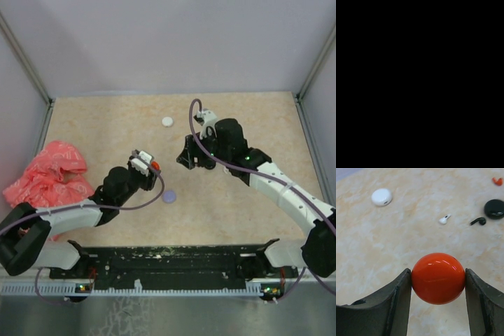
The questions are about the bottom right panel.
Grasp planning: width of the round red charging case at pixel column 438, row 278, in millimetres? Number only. 47
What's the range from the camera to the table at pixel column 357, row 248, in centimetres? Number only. 32.5
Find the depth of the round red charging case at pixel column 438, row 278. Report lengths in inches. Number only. 5.1
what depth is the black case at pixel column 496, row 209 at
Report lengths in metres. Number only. 0.318
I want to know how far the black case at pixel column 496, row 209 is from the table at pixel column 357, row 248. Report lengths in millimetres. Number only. 300
